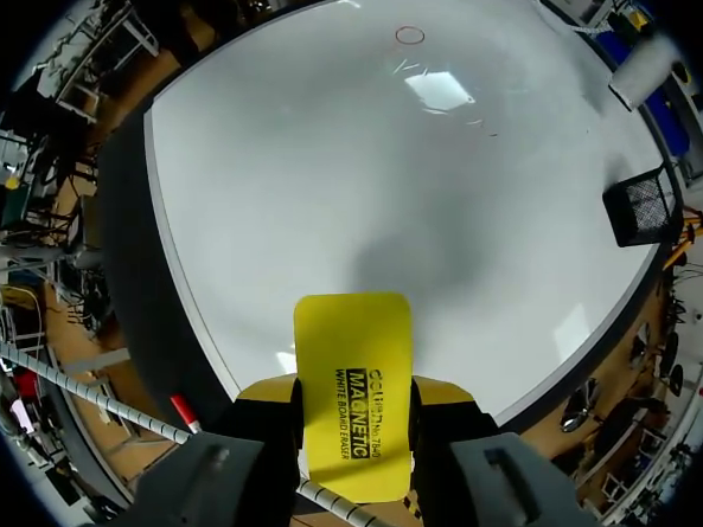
As for the spot at pixel (221, 242) and the spot at pixel (313, 451), the farther away is the spot at pixel (221, 242).
The distance between the lens and the black-lettered yellow eraser at (352, 336) is 9.3 centimetres.
From the camera's viewpoint, the farther of the spot at pixel (187, 404) and the spot at pixel (332, 422) is the spot at pixel (187, 404).
